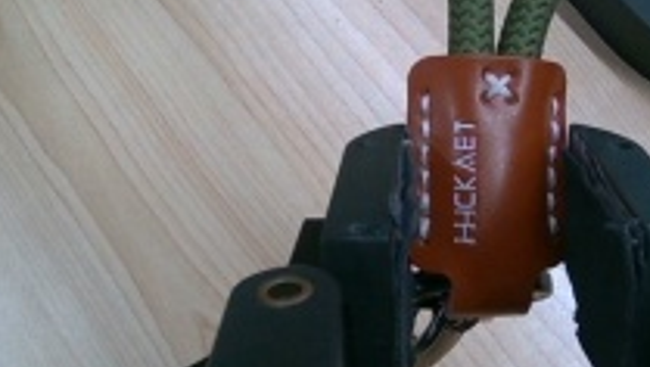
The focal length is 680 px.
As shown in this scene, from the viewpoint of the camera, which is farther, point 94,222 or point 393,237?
point 94,222

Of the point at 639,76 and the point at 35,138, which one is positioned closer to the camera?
the point at 639,76

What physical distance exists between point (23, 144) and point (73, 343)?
0.247 ft

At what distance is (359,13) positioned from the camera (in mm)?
264

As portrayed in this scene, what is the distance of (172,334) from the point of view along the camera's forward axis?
24.6 centimetres

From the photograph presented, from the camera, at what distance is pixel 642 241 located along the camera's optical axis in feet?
0.23

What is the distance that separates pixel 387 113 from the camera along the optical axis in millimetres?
254

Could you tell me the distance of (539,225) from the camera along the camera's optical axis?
93 millimetres

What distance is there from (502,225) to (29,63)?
23.1cm

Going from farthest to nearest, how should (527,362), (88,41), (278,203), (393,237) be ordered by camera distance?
(88,41) → (278,203) → (527,362) → (393,237)

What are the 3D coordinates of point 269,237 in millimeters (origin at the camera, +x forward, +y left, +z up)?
(249, 19, -19)

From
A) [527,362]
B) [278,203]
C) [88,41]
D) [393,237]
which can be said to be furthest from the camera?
[88,41]

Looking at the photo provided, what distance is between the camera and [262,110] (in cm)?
26.0

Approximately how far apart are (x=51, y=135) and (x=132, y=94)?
0.105ft

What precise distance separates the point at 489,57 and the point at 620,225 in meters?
0.03

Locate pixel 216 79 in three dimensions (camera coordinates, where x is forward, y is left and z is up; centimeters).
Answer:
(26.4, 4.0, 4.0)

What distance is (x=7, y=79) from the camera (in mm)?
273

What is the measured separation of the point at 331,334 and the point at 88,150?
217 mm

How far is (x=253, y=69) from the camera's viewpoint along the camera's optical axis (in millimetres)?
263

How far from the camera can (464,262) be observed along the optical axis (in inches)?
3.72

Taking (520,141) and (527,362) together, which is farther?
(527,362)

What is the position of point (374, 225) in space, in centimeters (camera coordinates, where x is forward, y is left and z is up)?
(7.7, -0.6, -0.5)
